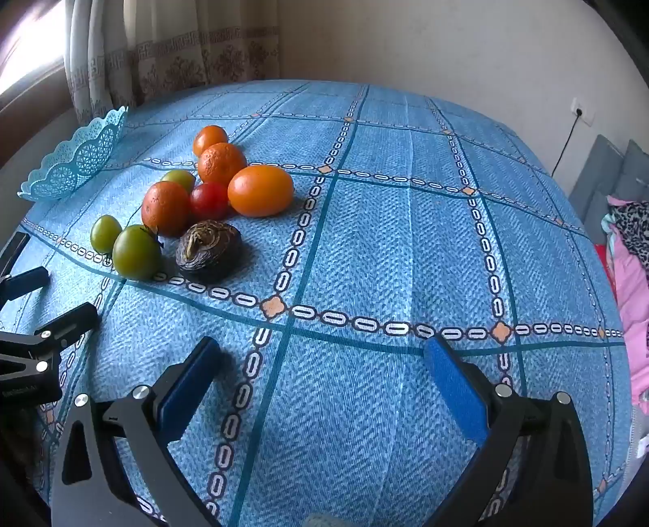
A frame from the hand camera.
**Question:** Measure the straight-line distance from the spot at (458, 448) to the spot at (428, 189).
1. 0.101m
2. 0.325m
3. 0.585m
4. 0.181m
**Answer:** 4

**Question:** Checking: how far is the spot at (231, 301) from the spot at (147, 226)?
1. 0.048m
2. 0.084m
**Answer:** 2

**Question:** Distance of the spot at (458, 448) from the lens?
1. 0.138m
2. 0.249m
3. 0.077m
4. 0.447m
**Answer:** 3

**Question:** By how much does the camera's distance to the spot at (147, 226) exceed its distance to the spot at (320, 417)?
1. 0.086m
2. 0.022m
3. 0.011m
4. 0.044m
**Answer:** 4

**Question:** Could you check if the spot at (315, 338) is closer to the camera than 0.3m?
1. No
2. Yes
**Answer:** 2

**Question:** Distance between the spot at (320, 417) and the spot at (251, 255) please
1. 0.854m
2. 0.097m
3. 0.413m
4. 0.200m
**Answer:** 2

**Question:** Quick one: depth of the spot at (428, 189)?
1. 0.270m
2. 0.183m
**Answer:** 2

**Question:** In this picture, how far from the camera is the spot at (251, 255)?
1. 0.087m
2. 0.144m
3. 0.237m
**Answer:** 2

